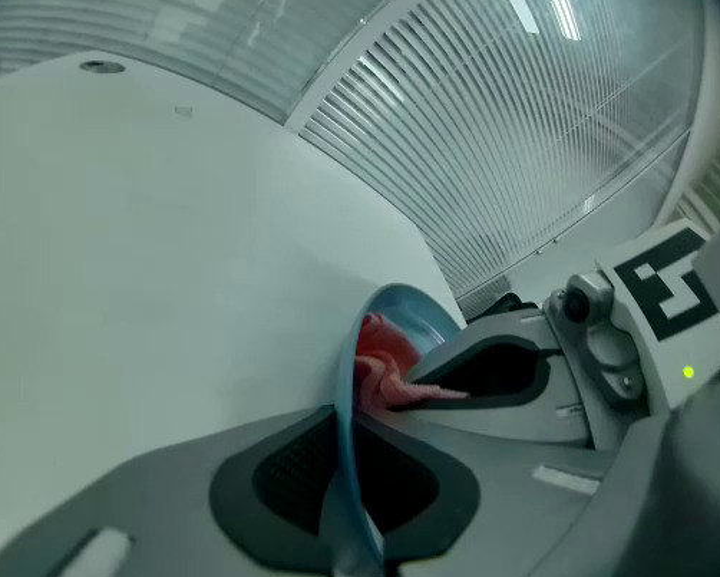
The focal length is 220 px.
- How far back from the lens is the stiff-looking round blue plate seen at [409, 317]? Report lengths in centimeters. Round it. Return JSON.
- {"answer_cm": 21}
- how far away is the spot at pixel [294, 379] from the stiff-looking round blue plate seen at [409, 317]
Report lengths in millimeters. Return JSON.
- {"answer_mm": 134}
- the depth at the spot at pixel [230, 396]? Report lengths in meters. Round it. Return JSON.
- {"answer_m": 0.08}
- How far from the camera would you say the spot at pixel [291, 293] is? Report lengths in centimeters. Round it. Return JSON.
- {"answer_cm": 15}
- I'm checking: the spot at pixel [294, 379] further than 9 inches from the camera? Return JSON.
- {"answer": false}
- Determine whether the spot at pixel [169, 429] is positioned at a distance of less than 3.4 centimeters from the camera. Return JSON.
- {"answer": false}
